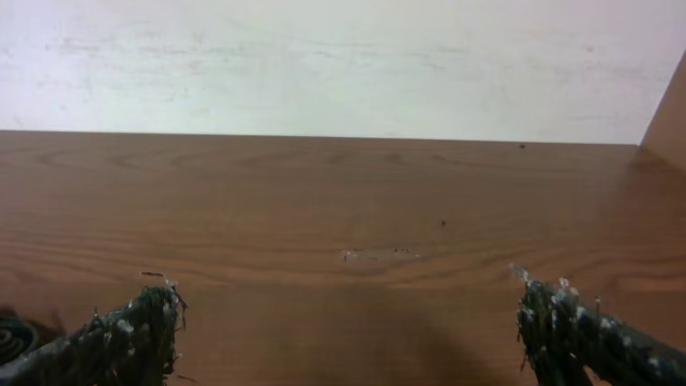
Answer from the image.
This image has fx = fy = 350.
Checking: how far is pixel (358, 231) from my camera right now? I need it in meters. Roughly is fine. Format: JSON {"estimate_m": 0.40}
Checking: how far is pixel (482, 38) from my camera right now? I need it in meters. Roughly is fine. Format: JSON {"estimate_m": 0.54}
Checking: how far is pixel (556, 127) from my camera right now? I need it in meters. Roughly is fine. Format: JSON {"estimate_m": 0.61}
